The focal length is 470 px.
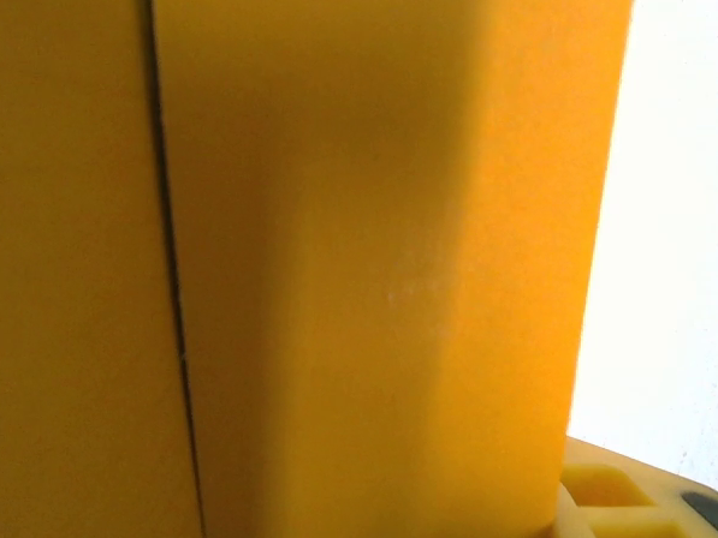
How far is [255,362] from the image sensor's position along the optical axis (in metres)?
0.045

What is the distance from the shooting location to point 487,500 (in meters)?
0.051

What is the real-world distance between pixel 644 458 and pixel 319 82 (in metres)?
0.198

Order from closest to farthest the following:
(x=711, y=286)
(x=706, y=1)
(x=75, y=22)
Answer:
(x=75, y=22) < (x=706, y=1) < (x=711, y=286)

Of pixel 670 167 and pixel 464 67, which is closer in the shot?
pixel 464 67

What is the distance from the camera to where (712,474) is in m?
0.177

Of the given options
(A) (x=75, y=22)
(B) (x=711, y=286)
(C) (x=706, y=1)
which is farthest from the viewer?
(B) (x=711, y=286)

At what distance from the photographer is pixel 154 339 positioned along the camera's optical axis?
0.045 m

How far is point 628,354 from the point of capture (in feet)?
0.542

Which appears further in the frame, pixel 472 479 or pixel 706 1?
pixel 706 1

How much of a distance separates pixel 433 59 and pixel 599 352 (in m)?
0.158

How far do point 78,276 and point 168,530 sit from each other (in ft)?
0.097

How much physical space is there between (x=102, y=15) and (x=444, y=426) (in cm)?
4.7

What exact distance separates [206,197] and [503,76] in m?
0.027

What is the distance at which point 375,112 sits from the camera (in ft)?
0.127

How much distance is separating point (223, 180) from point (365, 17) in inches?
0.68

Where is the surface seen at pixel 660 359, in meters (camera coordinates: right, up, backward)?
(0.108, -0.032, -0.165)

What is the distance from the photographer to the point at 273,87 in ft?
0.124

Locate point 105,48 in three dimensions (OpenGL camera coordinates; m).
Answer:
(-0.020, 0.017, -0.037)

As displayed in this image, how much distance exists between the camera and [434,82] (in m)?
0.038

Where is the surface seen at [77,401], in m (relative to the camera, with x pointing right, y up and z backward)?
(-0.027, -0.013, -0.044)

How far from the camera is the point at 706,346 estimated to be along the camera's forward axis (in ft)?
0.534

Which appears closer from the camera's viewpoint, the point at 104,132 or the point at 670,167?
the point at 104,132
